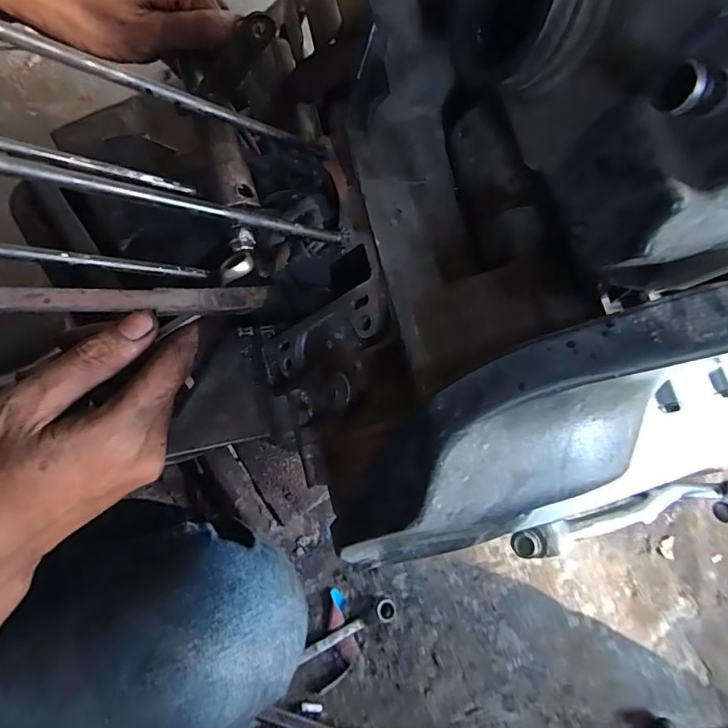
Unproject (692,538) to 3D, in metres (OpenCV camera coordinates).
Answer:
(0.451, 0.237, 0.691)

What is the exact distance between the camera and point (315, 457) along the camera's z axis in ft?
0.824

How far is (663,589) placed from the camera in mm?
679

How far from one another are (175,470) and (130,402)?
0.217 meters

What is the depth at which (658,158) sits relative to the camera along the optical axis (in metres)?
0.148

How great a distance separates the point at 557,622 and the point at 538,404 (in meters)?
0.613

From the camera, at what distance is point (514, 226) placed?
0.673ft

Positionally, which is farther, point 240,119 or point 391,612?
point 391,612

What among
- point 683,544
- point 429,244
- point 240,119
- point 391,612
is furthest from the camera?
point 683,544

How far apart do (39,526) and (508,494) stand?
0.659 ft

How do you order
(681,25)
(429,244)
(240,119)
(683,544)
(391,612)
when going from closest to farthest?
(681,25) < (240,119) < (429,244) < (391,612) < (683,544)

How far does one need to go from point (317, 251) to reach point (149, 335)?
9.2 cm

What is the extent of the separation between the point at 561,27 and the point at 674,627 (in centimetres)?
76.8

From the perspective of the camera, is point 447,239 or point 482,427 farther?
point 447,239

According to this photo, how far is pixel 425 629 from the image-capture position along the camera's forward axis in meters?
0.641

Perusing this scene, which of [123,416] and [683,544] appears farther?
[683,544]

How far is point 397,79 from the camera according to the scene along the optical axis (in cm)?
23.7

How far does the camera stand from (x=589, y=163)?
6.52 inches

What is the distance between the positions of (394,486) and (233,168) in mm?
170

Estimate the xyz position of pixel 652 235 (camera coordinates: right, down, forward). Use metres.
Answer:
(0.091, -0.041, 0.153)

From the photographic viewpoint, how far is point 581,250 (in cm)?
17.3

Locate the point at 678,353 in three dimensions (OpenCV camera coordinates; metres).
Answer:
(0.095, -0.004, 0.148)

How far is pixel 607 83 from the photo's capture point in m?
0.155
